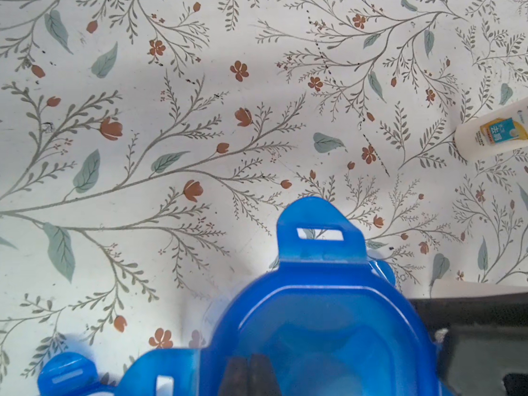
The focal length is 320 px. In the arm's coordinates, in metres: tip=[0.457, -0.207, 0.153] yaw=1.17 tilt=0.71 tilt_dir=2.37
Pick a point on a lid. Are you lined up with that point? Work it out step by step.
Lid: at (344, 354)
Spot straight below the gripper: (198, 304)
Error right in the picture ≈ 0.029 m
Error up in the picture ≈ 0.003 m
Picture right, in the arm's axes = (cos(yaw), sin(yaw)) = (cos(1.17), sin(1.17)) = (0.390, 0.921)
Picture up, in the arm's axes = (-sin(yaw), cos(yaw)) = (-0.921, 0.390)
Move = error right · picture right + error up · picture up = 0.029 · (0.390, 0.921) + 0.003 · (-0.921, 0.390) = (0.009, 0.028) m
New position = tip + move = (0.457, -0.207) + (0.009, 0.028) = (0.466, -0.179) m
Distance to move = √(0.009² + 0.028²) = 0.029 m
Lined up (within 0.02 m)? 0.029 ≥ 0.02, so no
